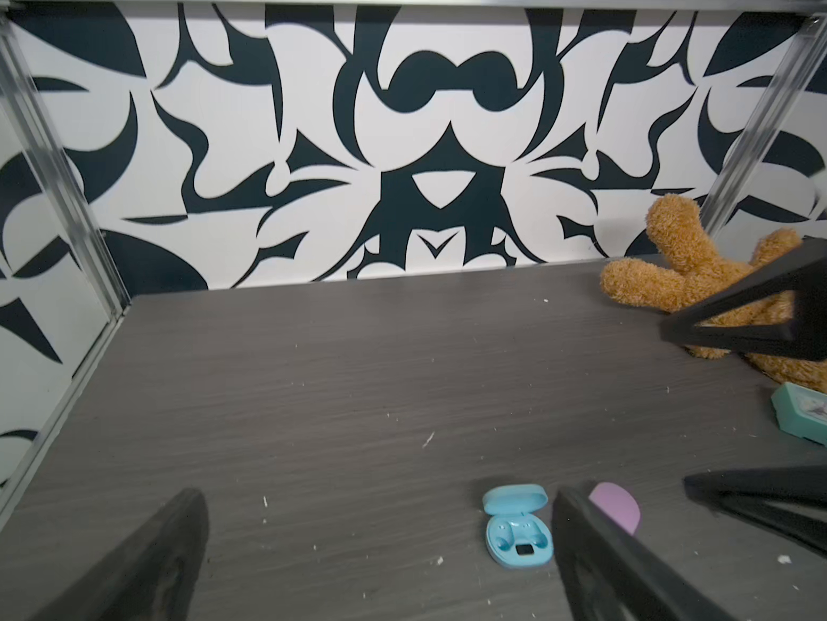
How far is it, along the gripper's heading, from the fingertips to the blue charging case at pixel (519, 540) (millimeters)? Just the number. 136
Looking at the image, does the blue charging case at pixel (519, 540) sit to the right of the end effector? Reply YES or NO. YES.
